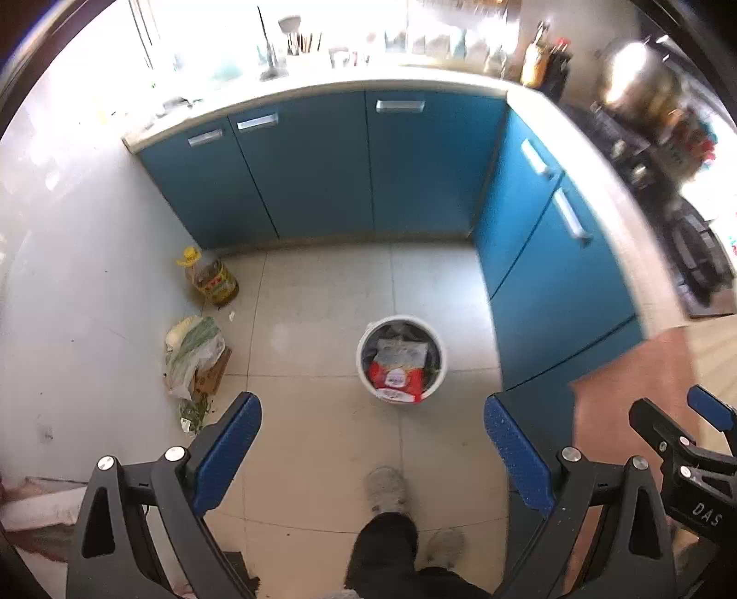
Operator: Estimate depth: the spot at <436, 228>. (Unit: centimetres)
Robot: 112.9cm from the camera.
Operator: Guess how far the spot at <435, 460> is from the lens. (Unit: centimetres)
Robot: The depth is 84.7cm.
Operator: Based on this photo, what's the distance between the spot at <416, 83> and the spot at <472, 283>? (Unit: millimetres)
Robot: Best guess: 805mm.
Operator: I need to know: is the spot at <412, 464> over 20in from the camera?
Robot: yes
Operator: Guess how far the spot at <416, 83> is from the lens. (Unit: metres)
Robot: Roughly 0.548m.
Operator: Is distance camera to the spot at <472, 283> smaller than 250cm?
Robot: yes
